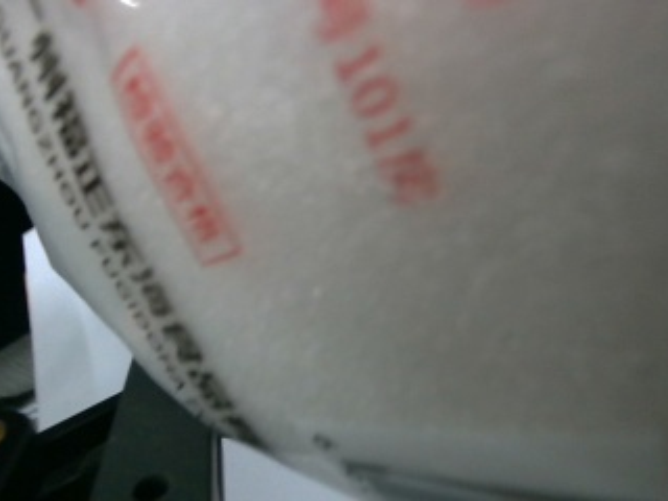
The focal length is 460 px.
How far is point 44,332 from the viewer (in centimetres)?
26.2

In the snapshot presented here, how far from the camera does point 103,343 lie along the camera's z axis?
24.1 centimetres

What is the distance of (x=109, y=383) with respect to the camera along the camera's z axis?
221 mm

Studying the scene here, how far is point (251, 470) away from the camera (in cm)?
17.0

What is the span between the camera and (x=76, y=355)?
0.788 ft

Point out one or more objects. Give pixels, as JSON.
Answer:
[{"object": "pouch", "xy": [408, 209]}]
